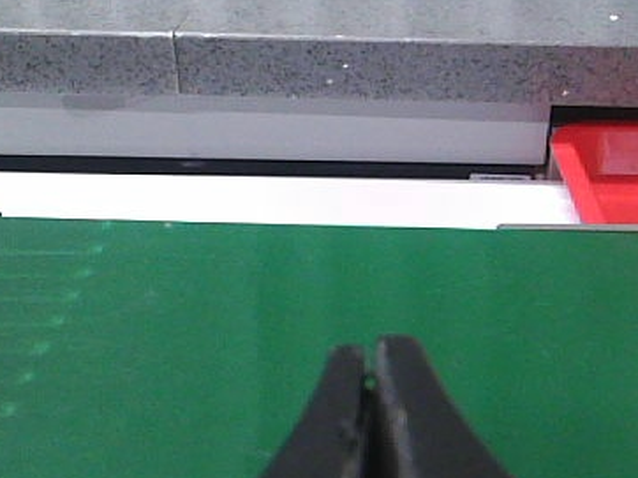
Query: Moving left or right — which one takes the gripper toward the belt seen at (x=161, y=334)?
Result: left
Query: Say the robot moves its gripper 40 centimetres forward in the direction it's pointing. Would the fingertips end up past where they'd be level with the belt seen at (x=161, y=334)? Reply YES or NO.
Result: YES
